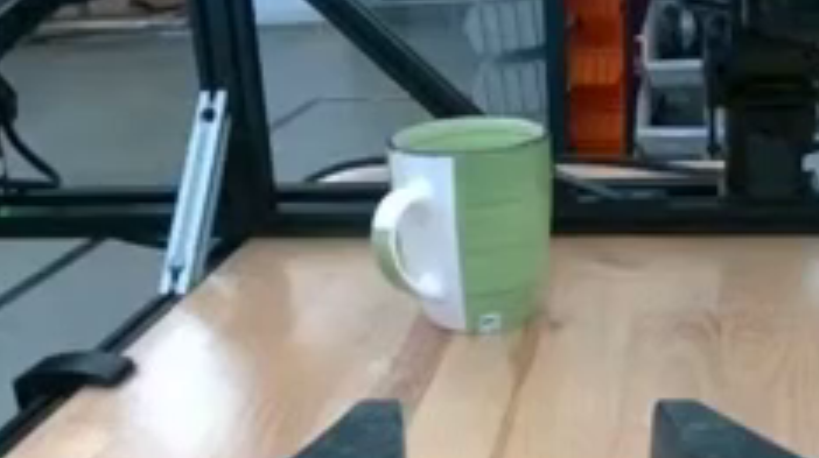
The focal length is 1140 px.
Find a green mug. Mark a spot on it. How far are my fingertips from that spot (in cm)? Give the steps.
Where the fingertips would meet: at (526, 446), depth ≈ 10.9 cm
Green mug: at (460, 229), depth ≈ 58.0 cm
Ahead = object depth − fingertip depth = 58.0 − 10.9 = 47.1 cm
Right of the fingertips ≈ 1.2 cm
Down from the fingertips ≈ -3.1 cm
Distance = √(ahead² + right² + down²) = √(47.1² + 1.2² + (-3.1)²) = 47.2 cm
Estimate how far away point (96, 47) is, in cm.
550.0
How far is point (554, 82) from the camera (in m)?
2.626
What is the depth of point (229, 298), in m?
0.696
